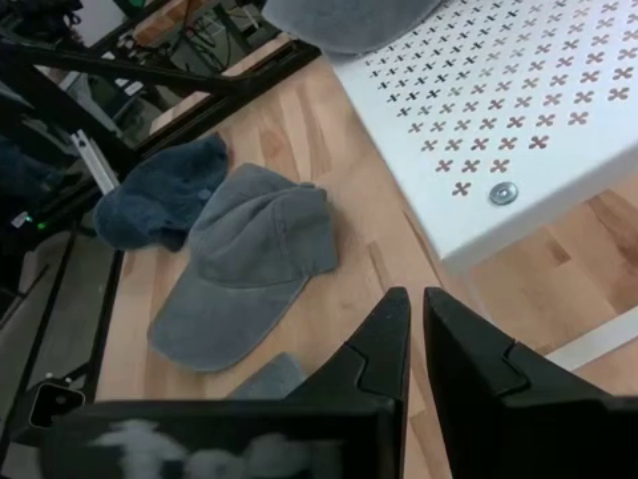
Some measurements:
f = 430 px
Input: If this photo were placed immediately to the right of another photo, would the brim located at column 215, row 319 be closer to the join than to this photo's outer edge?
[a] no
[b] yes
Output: [b]
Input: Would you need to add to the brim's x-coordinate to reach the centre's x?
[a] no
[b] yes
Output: [b]
